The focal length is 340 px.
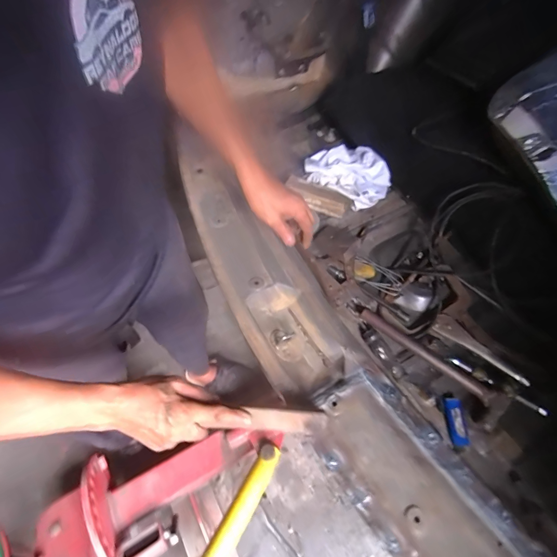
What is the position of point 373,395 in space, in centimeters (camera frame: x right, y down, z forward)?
(15.0, 18.4, 53.2)

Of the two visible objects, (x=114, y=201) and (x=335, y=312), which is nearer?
(x=114, y=201)

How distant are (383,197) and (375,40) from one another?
1.649 feet

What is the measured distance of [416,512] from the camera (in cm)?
45.4

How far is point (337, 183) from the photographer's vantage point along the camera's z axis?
2.417 ft

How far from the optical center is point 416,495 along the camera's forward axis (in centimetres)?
46.3

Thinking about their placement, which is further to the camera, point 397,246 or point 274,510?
point 274,510

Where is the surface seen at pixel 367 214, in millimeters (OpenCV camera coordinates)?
(196, -142, 747)

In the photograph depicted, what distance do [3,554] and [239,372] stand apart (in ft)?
2.530

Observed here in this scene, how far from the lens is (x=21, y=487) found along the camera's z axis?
103.6 cm

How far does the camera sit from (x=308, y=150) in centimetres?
87.0

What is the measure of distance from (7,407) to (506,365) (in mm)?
684

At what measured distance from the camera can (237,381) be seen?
1214 mm

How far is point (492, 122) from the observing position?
634 millimetres

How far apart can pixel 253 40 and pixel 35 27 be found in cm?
84.5

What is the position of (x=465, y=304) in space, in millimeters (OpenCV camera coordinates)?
(338, 46, 608)

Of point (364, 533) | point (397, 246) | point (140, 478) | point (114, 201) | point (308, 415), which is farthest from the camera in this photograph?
point (364, 533)

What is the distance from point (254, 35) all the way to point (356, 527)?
1.435 metres

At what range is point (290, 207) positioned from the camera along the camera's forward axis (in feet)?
1.752

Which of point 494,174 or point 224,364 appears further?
point 224,364

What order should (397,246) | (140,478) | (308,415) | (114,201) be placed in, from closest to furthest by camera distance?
(114,201) → (308,415) → (397,246) → (140,478)

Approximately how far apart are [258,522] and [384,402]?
0.767m

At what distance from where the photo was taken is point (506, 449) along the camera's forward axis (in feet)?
1.682
